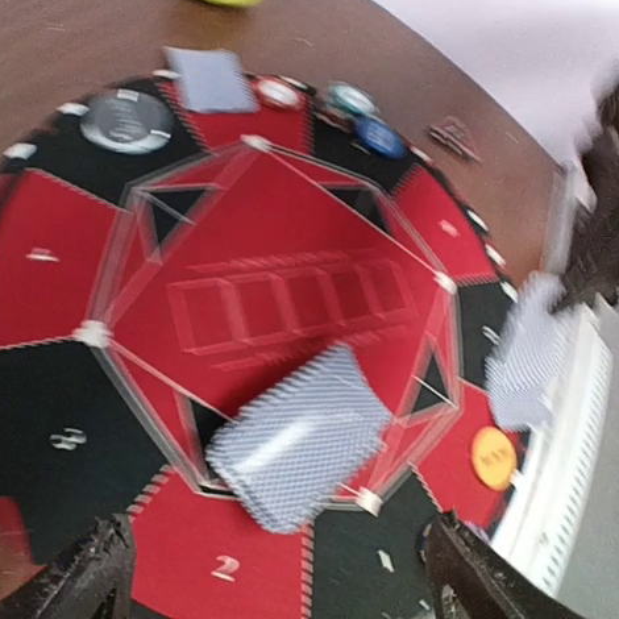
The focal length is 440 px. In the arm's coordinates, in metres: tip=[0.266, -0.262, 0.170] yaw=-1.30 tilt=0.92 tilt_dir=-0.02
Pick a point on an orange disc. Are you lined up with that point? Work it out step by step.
Orange disc: pixel (493, 451)
Spot straight below the gripper: (184, 518)
Gap right in the image ≈ 0.244 m
Gap up in the image ≈ 0.042 m
Image right, in the arm's axes = (cos(yaw), sin(yaw)) = (cos(-1.30), sin(-1.30)) = (0.267, -0.964)
Image up, in the arm's axes = (-sin(yaw), cos(yaw)) = (0.964, 0.267)
Move = gap right × image right + gap up × image up = 0.244 × (0.267, -0.964) + 0.042 × (0.964, 0.267) = (0.106, -0.224) m
Target = tip + move = (0.266, -0.262) + (0.106, -0.224) = (0.372, -0.486) m
Length of the move = √(0.106² + (-0.224)²) = 0.248 m
Lined up (within 0.02 m)? 0.248 ≥ 0.02, so no
